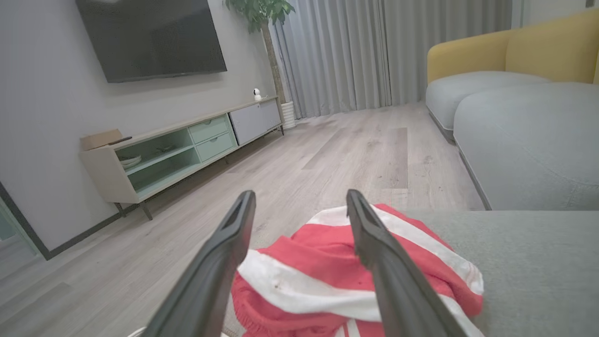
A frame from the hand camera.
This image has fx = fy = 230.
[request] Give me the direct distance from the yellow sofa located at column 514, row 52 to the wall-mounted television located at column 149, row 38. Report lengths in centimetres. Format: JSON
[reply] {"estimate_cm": 292}
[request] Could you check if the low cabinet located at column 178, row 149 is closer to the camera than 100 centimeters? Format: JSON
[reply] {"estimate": false}
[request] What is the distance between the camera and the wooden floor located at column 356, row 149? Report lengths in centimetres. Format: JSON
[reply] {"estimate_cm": 186}
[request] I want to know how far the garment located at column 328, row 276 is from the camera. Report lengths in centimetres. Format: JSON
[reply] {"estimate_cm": 19}
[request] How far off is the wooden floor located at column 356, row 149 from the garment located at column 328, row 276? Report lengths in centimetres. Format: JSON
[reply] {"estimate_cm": 176}
